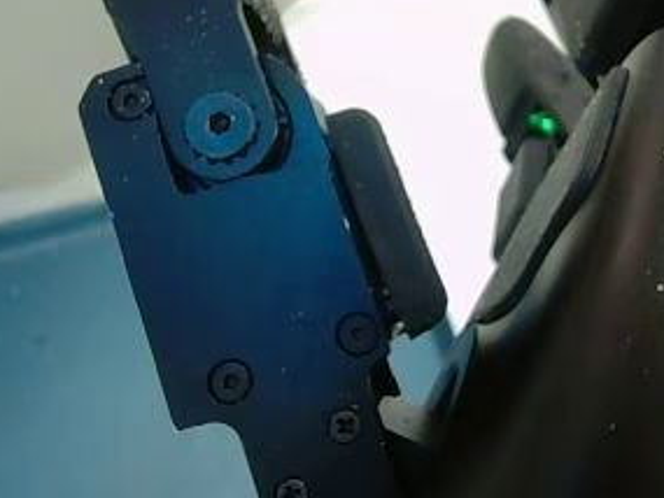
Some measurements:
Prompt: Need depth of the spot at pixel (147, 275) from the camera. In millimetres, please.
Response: 71 mm

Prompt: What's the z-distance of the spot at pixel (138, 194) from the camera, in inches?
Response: 2.8 in

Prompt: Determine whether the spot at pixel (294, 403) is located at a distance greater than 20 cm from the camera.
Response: nope

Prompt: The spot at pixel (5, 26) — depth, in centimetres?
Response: 18.0 cm

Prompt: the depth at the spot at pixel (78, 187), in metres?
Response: 0.276 m

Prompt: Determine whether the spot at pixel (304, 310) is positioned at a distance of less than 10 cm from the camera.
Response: yep

